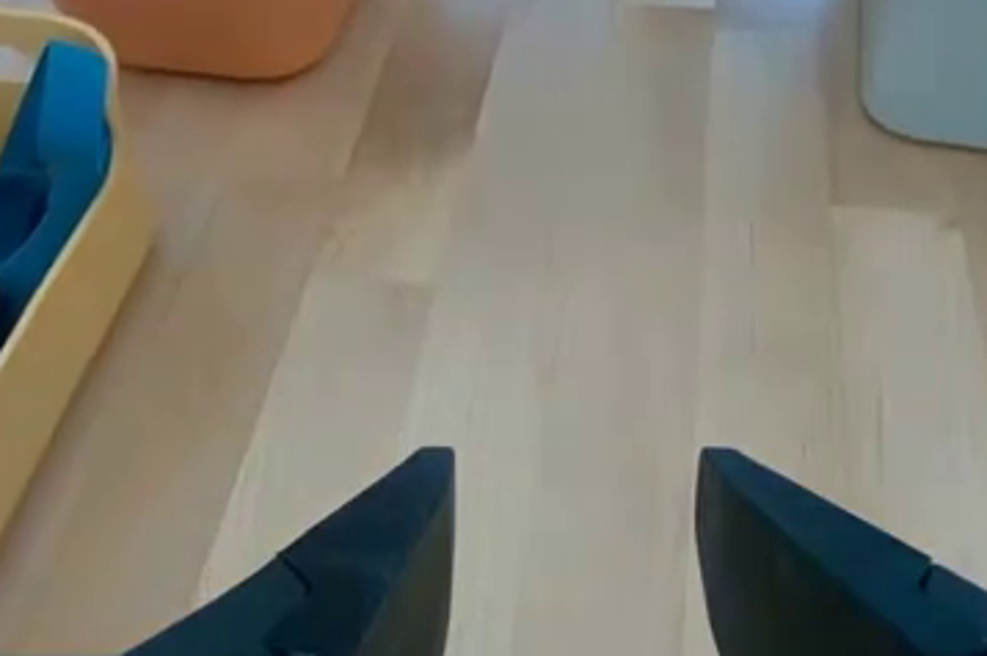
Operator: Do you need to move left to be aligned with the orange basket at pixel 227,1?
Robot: Yes
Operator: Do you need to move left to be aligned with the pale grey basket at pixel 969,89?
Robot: No
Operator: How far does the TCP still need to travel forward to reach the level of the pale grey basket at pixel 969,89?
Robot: 9.4 in
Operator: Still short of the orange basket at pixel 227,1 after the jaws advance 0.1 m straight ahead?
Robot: Yes
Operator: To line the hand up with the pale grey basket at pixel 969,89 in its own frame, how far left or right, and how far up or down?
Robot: Right 6.3 in, up 1.1 in
